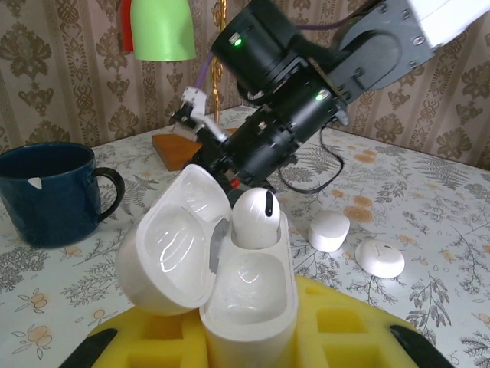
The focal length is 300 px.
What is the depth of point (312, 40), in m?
0.753
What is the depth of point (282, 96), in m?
0.273
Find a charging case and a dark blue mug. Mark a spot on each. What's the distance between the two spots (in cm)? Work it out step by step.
Charging case: pixel (181, 264), depth ≈ 6.3 cm
Dark blue mug: pixel (50, 195), depth ≈ 27.6 cm
Offset in the image plane ≈ 17.1 cm
Depth offset = 27.6 − 6.3 = 21.3 cm
Straight-line distance = √(offset in the image plane² + depth offset²) = √(17.1² + 21.3²) = 27.3 cm
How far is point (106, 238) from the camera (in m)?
0.329
